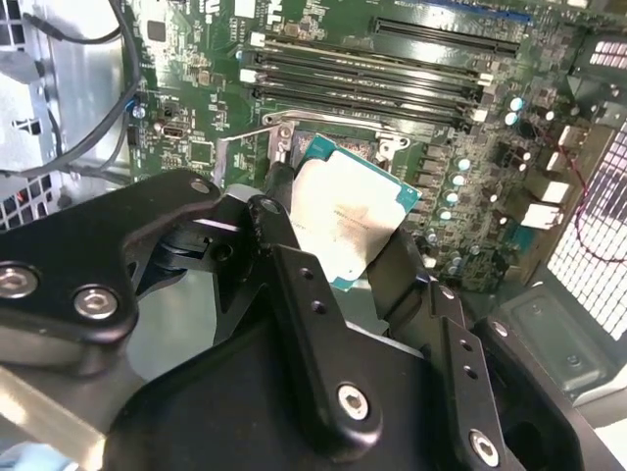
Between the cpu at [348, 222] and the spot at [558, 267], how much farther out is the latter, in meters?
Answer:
0.124 m
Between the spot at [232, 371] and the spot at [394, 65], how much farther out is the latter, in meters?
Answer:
0.180 m
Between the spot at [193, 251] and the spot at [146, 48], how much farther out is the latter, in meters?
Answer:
0.139 m
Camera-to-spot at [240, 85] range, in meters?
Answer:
0.254 m
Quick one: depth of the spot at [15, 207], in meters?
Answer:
0.256 m
